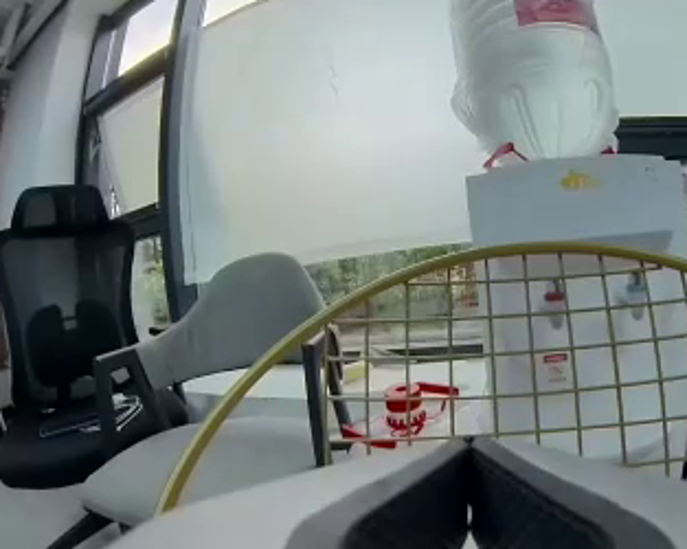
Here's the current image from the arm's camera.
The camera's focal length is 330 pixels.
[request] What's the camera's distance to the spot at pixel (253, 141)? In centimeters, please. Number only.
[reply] 140.5
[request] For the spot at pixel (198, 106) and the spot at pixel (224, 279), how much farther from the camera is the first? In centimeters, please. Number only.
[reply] 68.0
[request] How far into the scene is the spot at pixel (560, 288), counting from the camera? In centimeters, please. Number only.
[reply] 33.0
